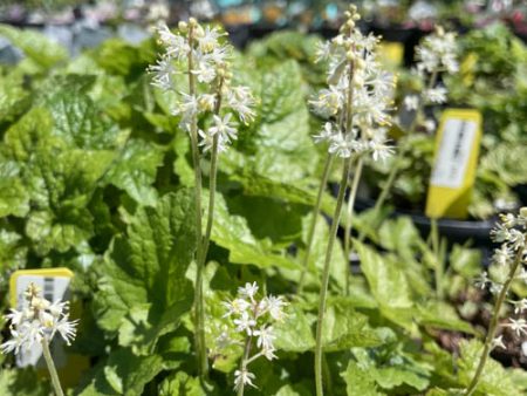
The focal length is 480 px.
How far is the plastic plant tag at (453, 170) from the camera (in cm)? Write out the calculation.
Opposite edges: (463, 108), (446, 216)
Physical span ≈ 10.6 cm
Span in pixels = √((463 − 446)² + (216 − 108)²) = 109 px
Distance from the camera = focal length × physical span ÷ span in pixels = 480 × 10.6 ÷ 109 = 46.7 cm
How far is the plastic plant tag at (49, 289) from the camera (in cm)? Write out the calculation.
Opposite edges: (34, 268), (34, 365)
Physical span ≈ 5.6 cm
Span in pixels = 365 − 268 = 97 px
Distance from the camera = focal length × physical span ÷ span in pixels = 480 × 5.6 ÷ 97 = 27.7 cm
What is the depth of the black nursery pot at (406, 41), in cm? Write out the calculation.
Opposite edges: (369, 31), (430, 31)
Physical span ≈ 14.3 cm
Span in pixels = 430 − 369 = 61 px
Distance from the camera = focal length × physical span ÷ span in pixels = 480 × 14.3 ÷ 61 = 112.5 cm
